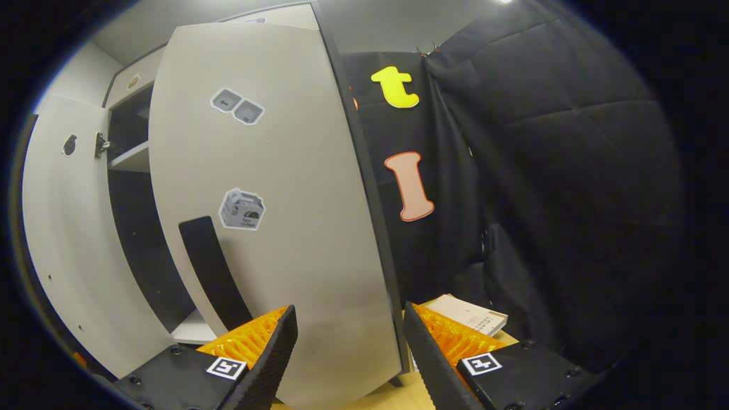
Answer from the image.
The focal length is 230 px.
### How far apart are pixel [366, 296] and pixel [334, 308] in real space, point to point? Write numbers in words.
Five centimetres.

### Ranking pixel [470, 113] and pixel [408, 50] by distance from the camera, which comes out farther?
Pixel [408, 50].

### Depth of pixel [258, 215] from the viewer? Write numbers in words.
Twenty-three centimetres.

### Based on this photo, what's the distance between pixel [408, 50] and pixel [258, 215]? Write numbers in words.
One hundred twenty-eight centimetres.

